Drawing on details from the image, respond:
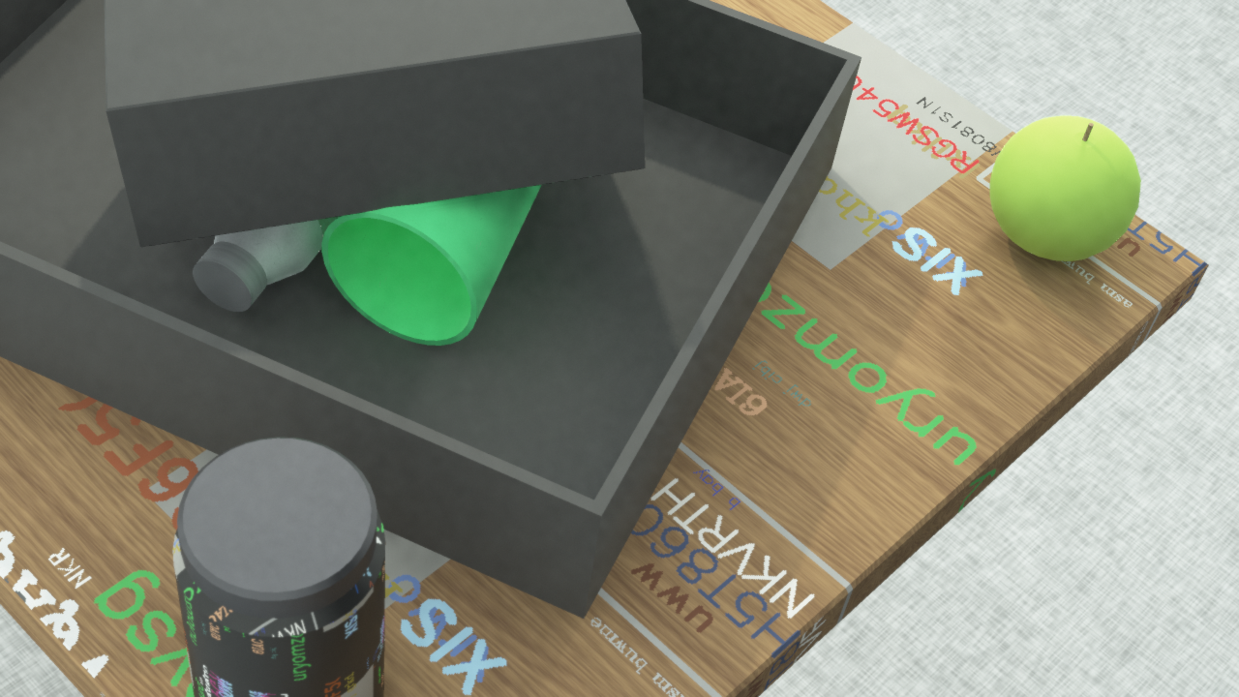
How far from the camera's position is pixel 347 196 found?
30.32 inches

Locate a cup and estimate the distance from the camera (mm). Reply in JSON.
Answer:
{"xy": [416, 271], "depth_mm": 846}

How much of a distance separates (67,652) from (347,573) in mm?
177

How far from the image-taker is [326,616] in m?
0.612

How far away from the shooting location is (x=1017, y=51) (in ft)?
7.344

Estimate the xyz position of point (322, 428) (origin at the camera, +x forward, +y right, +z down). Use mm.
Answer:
(733, -119, 32)

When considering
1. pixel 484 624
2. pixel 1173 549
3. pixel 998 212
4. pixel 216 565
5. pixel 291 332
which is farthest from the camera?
pixel 1173 549

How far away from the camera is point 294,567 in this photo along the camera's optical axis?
1.973ft

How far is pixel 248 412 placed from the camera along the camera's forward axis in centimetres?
74.9

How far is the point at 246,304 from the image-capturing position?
0.810 metres

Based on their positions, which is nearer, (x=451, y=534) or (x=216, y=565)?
(x=216, y=565)

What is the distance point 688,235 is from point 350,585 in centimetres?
33.2

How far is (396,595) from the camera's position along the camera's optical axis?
29.47 inches

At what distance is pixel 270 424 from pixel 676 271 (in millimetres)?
222

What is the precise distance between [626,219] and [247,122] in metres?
0.220

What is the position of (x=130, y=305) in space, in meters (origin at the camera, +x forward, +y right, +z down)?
(0.734, -0.196, -0.017)

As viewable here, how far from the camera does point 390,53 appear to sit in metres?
0.745

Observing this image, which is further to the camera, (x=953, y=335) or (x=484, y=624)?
(x=953, y=335)
